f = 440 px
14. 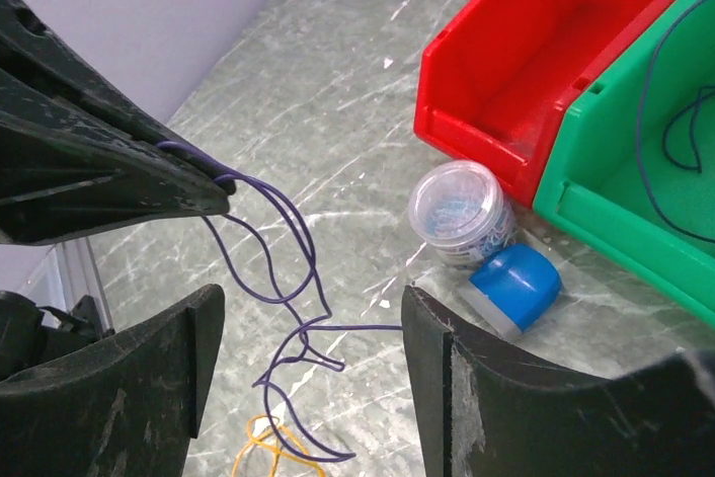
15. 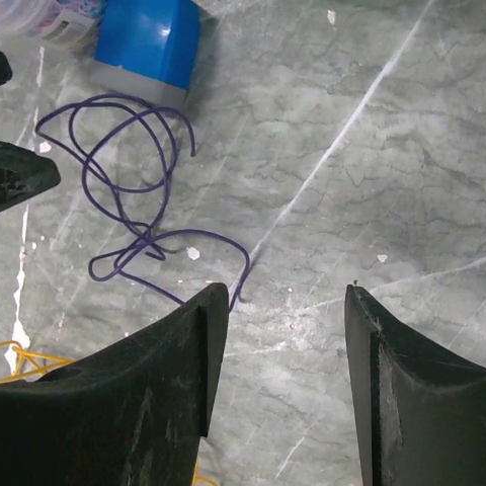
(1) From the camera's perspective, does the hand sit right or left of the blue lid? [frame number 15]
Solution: right
